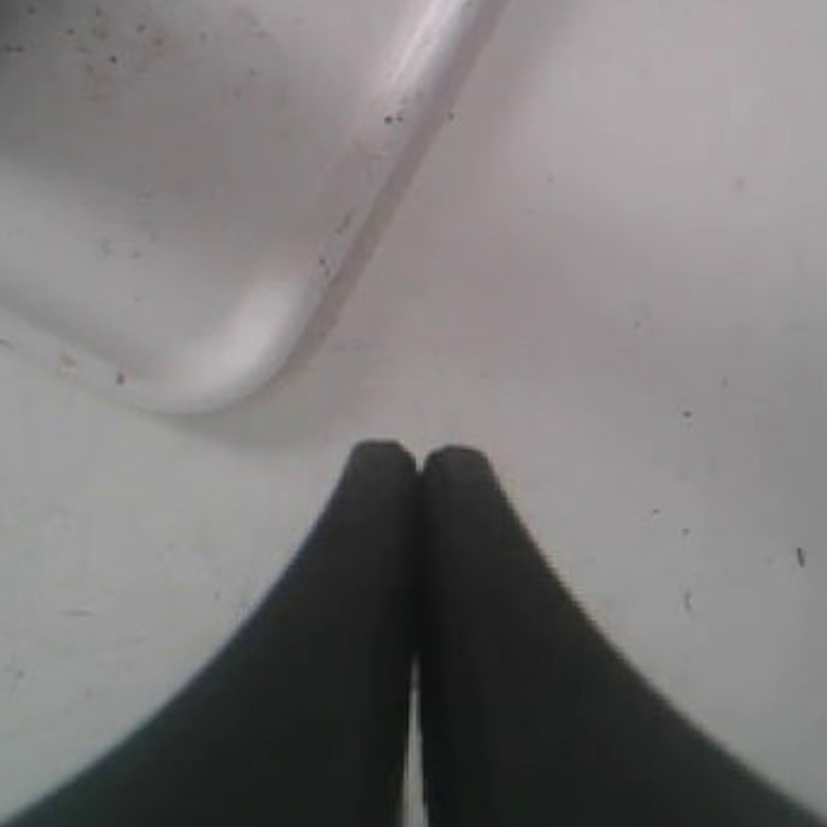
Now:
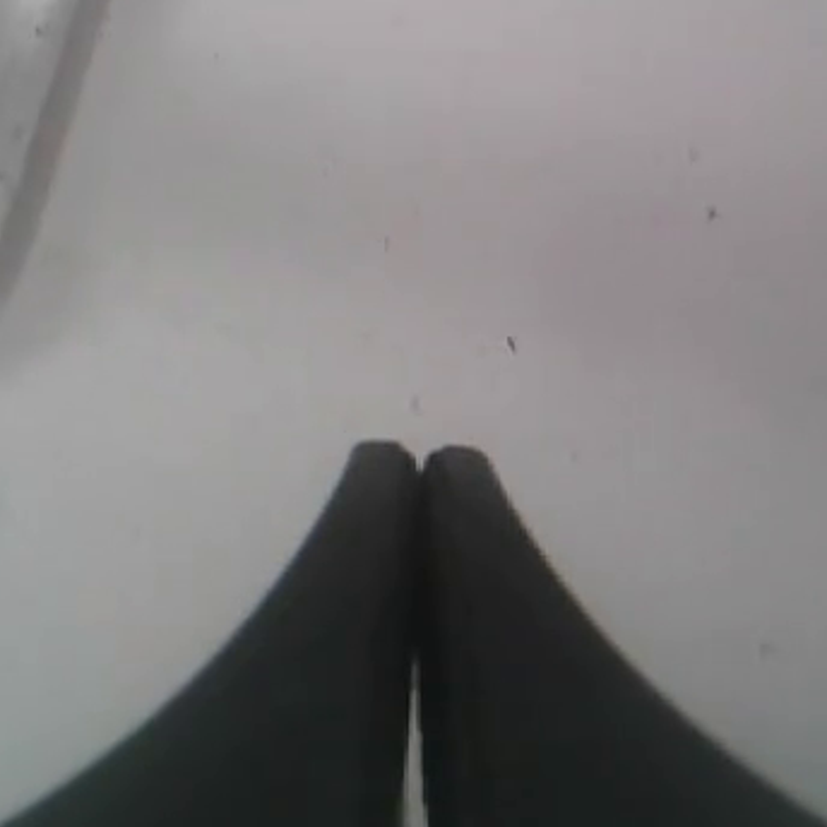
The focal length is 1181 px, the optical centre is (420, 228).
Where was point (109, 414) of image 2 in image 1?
hidden
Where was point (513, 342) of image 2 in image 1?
[802, 555]
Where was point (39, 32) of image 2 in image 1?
[387, 120]
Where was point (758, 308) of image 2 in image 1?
out of view
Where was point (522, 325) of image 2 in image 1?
[815, 543]
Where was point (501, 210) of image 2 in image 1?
[813, 411]
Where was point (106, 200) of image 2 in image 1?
[414, 307]
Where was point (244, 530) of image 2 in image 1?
hidden
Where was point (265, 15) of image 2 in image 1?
[608, 149]
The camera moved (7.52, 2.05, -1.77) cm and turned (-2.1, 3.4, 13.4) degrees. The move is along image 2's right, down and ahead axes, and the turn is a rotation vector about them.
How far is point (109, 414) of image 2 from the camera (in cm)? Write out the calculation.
Match in image 1: hidden, so can't triangulate
Depth ~ 33.6 cm
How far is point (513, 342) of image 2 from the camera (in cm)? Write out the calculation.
Match in image 1: (802, 555)
Lens distortion: small
Without the rotation = (802, 555) rotated by (2.1, -3.4, -13.4) degrees = (782, 417)
Disparity in x = 782 - 513 = 269 px
Pixels from centre = 782 - 420 = 362 px
Depth = (focal length * move right - pixels from centre * move ahead) / disparity = (1181 * 7.52 - 362 * (-1.77)) / 269 = (8881.12 - (-640.74)) / 269 = 9521.86 / 269 = 35.4 cm
